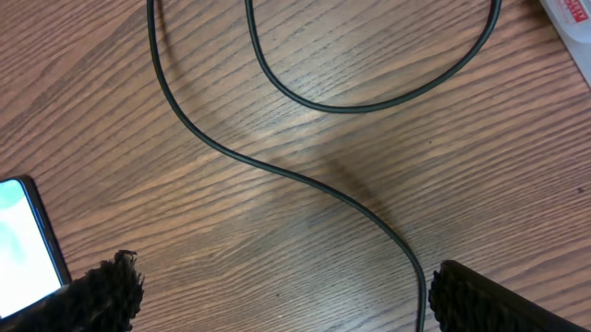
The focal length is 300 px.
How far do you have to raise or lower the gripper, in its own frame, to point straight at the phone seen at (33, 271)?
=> 118 mm down
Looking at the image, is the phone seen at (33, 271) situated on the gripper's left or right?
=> left
